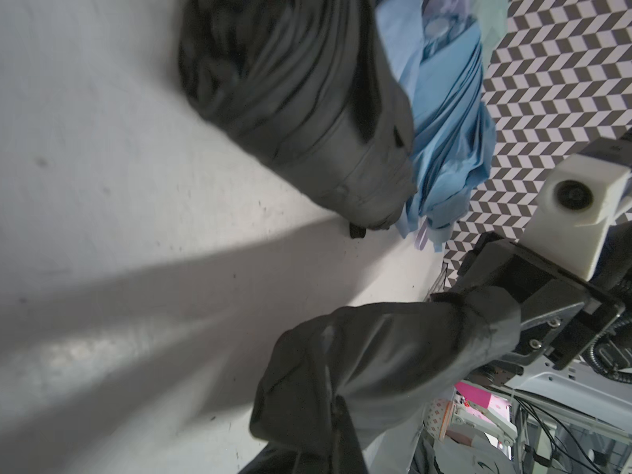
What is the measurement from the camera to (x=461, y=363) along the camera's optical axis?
0.415 feet

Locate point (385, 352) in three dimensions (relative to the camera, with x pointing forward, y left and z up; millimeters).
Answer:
(111, -29, -46)

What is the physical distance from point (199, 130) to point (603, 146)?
231 millimetres

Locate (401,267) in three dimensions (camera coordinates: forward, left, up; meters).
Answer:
(0.343, -0.110, -0.037)

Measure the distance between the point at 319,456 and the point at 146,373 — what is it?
58 millimetres

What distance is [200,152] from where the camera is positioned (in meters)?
0.081

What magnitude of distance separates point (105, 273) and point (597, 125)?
0.781 meters

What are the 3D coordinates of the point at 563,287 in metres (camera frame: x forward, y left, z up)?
(0.176, -0.163, -0.031)

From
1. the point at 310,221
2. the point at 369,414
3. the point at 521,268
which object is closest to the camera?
the point at 369,414

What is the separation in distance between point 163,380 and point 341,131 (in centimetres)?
9.7

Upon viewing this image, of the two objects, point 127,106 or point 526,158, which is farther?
point 526,158

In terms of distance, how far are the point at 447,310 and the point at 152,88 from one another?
0.148 meters

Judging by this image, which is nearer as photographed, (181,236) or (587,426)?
(181,236)

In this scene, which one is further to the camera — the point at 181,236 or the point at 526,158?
the point at 526,158

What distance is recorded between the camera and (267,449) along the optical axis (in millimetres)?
73

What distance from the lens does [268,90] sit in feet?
0.221

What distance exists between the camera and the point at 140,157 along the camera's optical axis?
0.068m

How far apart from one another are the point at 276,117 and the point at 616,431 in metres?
0.541

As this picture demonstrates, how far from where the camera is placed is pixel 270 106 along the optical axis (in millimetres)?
70

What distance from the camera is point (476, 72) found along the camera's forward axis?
186 mm

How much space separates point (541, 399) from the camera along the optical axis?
0.358m

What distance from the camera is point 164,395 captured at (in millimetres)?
87

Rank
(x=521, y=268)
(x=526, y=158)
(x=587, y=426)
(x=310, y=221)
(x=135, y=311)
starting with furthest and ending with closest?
(x=526, y=158) → (x=587, y=426) → (x=521, y=268) → (x=310, y=221) → (x=135, y=311)
